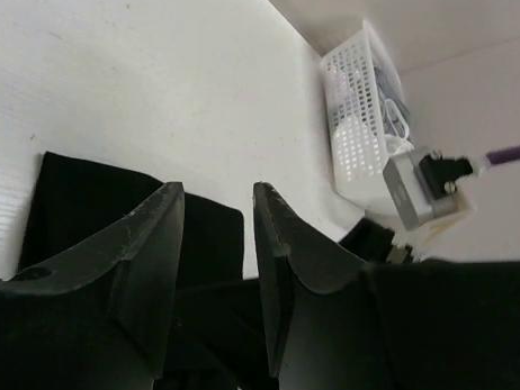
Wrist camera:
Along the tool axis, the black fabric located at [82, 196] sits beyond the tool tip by 89 millimetres.
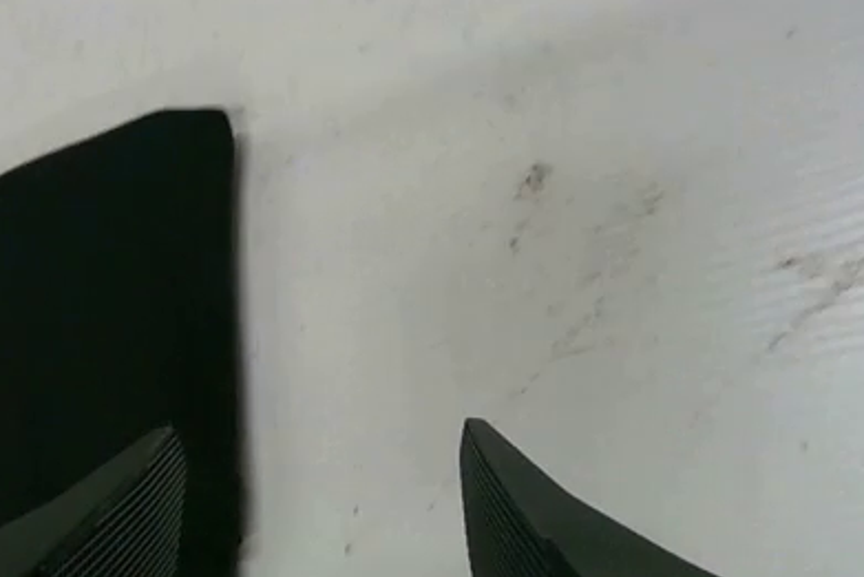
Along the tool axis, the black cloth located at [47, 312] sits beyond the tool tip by 138 millimetres.
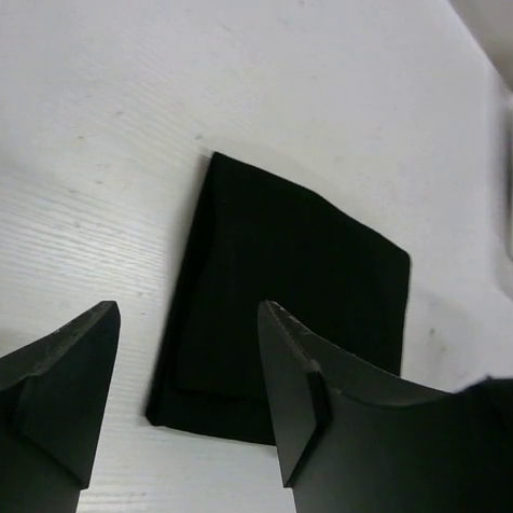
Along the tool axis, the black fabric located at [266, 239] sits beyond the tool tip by 110 millimetres.
